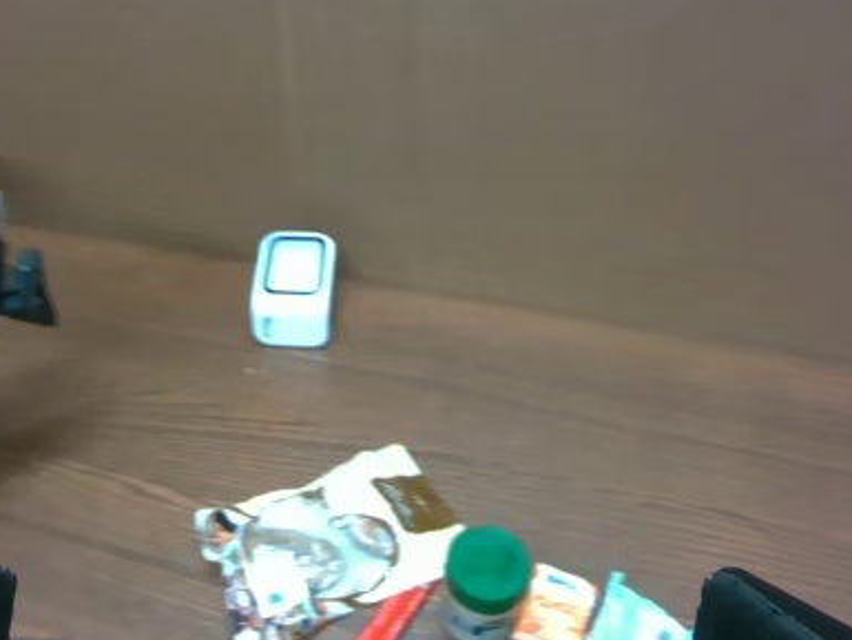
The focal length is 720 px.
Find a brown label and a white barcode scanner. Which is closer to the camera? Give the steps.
Brown label: pixel (423, 514), depth ≈ 67.1 cm
White barcode scanner: pixel (291, 295), depth ≈ 84.3 cm
Comparison: 67.1 < 84.3
Answer: brown label
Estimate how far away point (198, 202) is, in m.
0.98
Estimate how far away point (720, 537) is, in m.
0.66
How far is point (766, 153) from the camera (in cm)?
70.5
